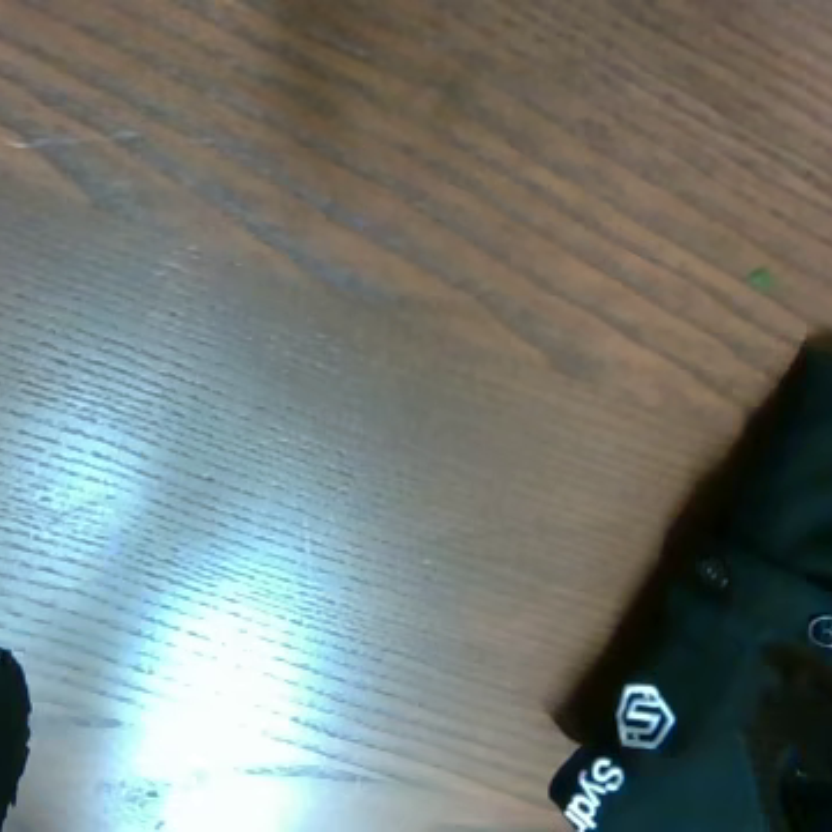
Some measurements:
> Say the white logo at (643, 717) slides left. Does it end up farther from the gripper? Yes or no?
No
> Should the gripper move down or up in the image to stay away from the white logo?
Up
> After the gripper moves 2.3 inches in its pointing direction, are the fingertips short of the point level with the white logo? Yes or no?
Yes
